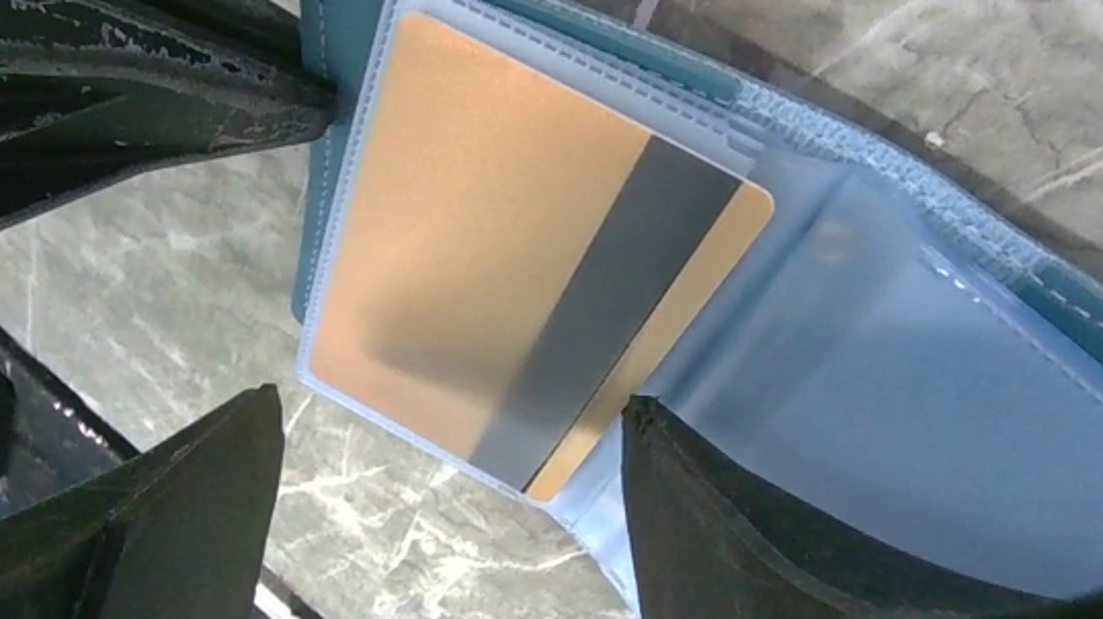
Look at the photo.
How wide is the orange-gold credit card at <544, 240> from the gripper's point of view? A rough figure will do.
~5 cm
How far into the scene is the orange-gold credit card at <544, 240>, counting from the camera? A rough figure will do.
~13 cm
